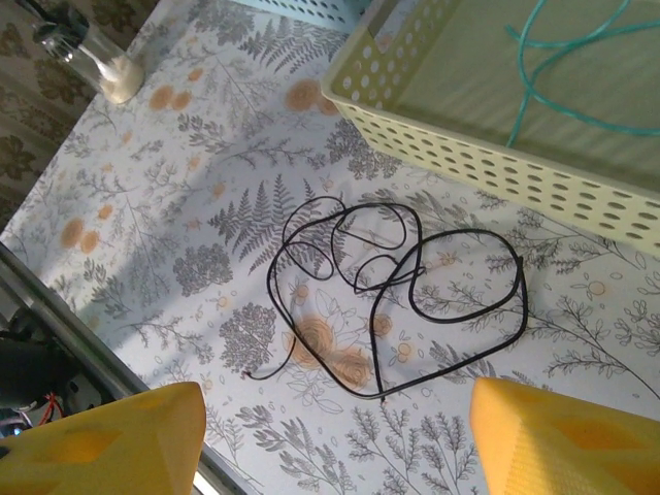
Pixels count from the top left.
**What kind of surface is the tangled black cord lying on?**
It is lying on a flat white surface printed with grey plants and orange flowers.

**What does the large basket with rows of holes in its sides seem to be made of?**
Plastic

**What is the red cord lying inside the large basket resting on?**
The cord in the large basket is actually teal green, not red, and it rests on the basket's bottom.

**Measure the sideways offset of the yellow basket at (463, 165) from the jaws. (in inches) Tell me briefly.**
3.6 inches right, approximately.

